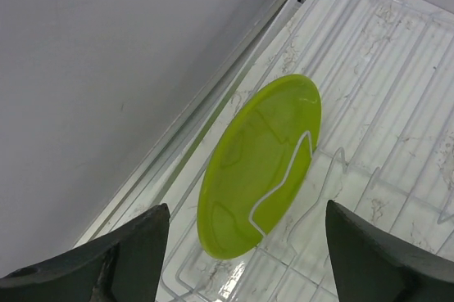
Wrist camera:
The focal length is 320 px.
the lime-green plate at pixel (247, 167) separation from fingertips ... 6.1cm
